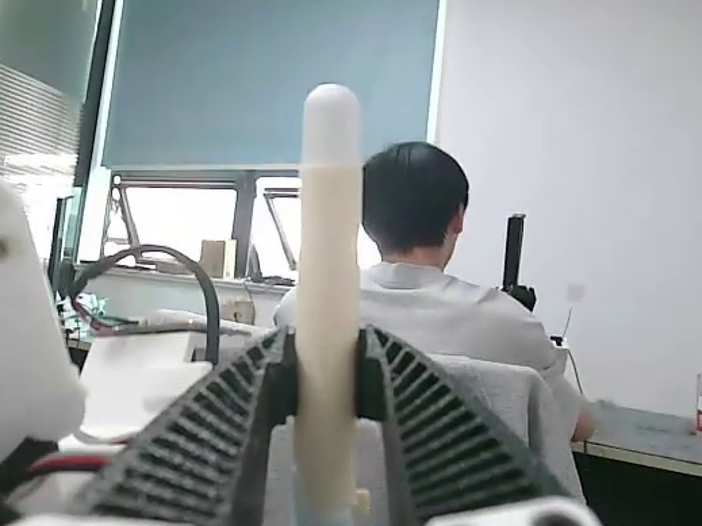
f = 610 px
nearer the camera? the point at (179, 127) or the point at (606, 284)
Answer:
the point at (606, 284)
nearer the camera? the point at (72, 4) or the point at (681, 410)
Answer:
the point at (681, 410)
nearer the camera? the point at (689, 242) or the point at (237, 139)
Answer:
the point at (689, 242)
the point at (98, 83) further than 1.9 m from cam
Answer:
yes
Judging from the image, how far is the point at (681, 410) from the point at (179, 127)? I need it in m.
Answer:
roughly 2.20 m
